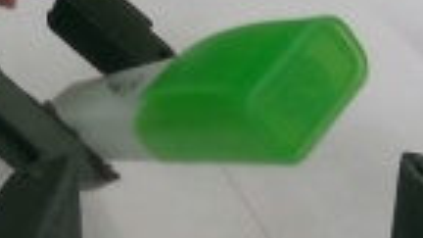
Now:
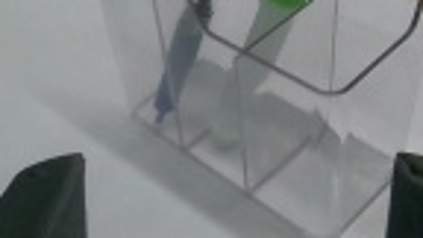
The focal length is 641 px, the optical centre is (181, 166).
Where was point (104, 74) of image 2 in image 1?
out of view
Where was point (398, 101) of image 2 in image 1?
out of view
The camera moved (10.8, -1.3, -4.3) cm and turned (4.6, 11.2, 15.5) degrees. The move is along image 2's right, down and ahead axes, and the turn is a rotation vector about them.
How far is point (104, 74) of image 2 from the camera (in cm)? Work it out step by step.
Match in image 1: out of view, so can't triangulate
Depth ≈ 35.3 cm
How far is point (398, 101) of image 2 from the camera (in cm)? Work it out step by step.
Match in image 1: out of view, so can't triangulate
Depth ≈ 23.5 cm
